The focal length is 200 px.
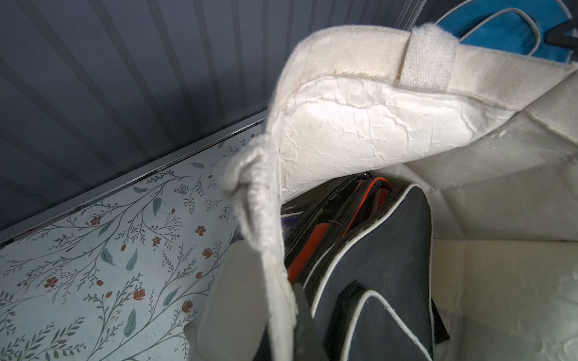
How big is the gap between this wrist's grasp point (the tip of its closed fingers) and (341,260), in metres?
0.067

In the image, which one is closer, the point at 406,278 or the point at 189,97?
the point at 406,278

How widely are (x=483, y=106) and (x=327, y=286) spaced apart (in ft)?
0.506

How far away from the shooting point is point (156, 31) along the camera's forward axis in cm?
27.2

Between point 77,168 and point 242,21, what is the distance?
1.183 ft

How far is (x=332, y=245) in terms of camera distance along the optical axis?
0.160 metres

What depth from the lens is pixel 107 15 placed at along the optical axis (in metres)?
0.236

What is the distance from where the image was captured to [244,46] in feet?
1.185

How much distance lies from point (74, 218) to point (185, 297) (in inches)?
9.20

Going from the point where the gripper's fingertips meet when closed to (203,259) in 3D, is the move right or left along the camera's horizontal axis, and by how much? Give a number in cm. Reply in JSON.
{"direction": "left", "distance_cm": 14.2}

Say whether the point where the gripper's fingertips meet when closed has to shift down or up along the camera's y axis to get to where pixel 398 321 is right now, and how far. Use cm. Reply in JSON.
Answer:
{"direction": "down", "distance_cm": 6.3}

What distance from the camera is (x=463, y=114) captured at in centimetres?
13.9

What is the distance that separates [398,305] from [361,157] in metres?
0.132

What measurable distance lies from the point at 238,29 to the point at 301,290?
0.380 meters

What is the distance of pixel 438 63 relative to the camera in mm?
119

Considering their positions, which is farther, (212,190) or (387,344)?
(212,190)

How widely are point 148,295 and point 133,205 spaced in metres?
0.150

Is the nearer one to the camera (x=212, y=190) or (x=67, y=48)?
(x=67, y=48)

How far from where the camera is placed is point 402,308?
0.187 m

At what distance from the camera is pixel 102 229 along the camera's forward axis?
13.40 inches

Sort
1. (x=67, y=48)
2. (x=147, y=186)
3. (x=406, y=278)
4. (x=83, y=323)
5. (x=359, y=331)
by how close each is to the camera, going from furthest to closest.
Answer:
(x=147, y=186), (x=83, y=323), (x=67, y=48), (x=406, y=278), (x=359, y=331)

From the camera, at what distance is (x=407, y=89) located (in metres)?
0.126

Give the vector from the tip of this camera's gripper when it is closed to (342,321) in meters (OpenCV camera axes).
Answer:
(0.037, 0.041, 0.045)

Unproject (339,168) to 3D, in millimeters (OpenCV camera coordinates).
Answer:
(43, -9, 172)

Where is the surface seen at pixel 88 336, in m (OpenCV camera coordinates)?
(-0.276, 0.203, 0.278)

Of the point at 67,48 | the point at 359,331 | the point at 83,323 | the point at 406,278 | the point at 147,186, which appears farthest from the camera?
the point at 147,186

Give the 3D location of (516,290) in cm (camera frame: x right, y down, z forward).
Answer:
(23.0, 10.5, 20.4)
